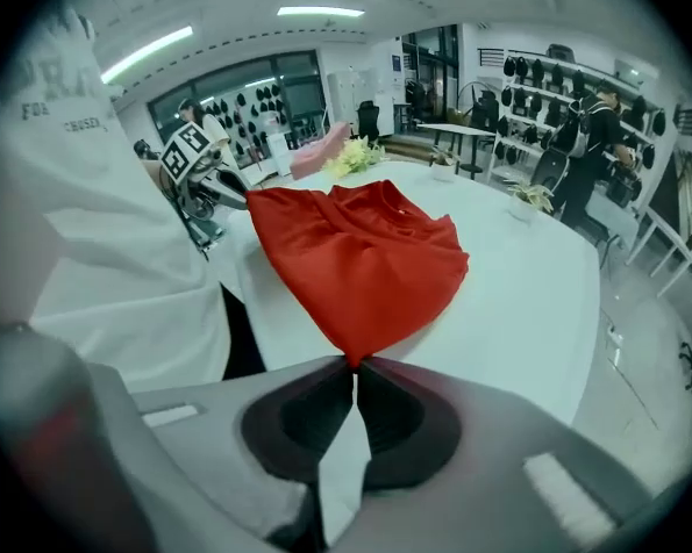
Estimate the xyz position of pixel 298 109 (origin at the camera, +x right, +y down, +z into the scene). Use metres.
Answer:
(-1.100, -3.674, 2.918)

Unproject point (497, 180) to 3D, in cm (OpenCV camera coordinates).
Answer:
(230.3, -145.8, 194.3)

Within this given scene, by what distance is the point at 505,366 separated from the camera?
133mm

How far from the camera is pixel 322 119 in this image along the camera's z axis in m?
3.29

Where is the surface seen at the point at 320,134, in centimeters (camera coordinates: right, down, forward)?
(-65.0, -342.5, 350.6)

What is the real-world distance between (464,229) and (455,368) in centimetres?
23.8

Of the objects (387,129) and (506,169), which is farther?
(387,129)

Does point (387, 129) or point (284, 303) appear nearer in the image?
point (284, 303)

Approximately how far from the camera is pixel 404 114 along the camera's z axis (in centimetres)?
356.9

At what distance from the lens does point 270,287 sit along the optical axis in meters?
0.26

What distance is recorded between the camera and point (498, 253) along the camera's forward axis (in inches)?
8.76

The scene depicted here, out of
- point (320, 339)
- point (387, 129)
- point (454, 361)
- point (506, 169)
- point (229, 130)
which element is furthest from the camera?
point (387, 129)

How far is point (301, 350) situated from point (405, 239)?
0.19m

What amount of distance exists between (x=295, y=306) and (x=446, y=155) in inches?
18.80

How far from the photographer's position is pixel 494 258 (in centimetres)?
21.9

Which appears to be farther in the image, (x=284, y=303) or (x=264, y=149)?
(x=264, y=149)

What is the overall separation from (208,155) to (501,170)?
10.934 ft

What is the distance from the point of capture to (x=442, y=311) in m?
0.19

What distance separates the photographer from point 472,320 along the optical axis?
17.3 centimetres

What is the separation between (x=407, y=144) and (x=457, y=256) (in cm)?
416.4

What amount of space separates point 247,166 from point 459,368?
4522mm

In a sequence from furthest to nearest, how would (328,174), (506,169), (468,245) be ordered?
(506,169), (328,174), (468,245)

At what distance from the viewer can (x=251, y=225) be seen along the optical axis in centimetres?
40.1
